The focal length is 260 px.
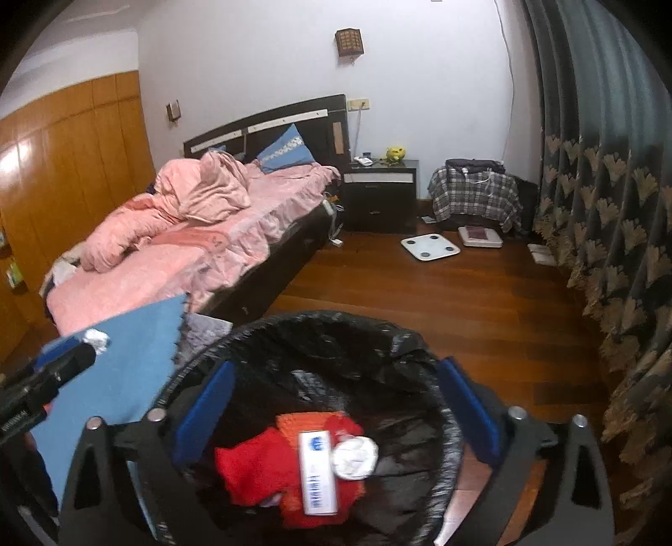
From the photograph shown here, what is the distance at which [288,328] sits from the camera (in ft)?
1.114

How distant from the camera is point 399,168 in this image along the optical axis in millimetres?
1478

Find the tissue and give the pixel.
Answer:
[98,338]

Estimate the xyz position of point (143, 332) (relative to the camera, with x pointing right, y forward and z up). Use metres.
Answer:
(-0.367, 0.383, -0.086)

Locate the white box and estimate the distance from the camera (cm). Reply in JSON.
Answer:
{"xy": [317, 475], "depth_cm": 22.7}

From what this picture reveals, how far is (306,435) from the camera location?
0.259 meters

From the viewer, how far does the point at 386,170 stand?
151.3 cm

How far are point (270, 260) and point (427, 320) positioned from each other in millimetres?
757

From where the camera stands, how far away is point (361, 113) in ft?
5.425

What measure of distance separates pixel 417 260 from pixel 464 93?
4.316 feet

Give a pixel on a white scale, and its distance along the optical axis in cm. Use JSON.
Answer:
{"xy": [429, 247], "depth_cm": 150.5}

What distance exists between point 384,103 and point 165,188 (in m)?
1.600

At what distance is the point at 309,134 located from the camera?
181.3cm

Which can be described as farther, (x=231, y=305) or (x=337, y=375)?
(x=231, y=305)

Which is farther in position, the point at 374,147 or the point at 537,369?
the point at 374,147

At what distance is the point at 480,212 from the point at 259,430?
177.7cm

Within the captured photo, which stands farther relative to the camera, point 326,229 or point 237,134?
point 237,134

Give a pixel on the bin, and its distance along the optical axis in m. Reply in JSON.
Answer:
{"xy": [328, 332], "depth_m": 0.329}

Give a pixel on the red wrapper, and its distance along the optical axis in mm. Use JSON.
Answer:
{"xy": [252, 466], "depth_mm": 242}

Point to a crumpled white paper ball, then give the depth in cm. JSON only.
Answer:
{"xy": [355, 458], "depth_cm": 25.6}

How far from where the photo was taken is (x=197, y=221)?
111.6cm

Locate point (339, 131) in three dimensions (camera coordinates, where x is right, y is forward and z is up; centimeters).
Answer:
(2.0, 174.2, 120.9)

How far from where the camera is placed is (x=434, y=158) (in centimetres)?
166.0
